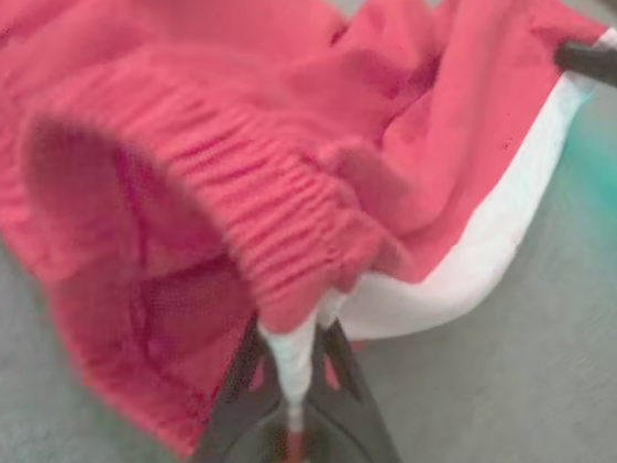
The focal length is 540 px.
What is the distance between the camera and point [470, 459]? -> I'd estimate 16.6 cm.
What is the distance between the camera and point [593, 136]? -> I'd estimate 33.3 cm.
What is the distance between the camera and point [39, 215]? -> I'd estimate 10.3 cm.
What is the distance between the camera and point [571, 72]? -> I'd estimate 26.8 cm.
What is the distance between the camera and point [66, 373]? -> I'd estimate 12.5 cm.
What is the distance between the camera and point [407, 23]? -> I'd estimate 21.8 cm.
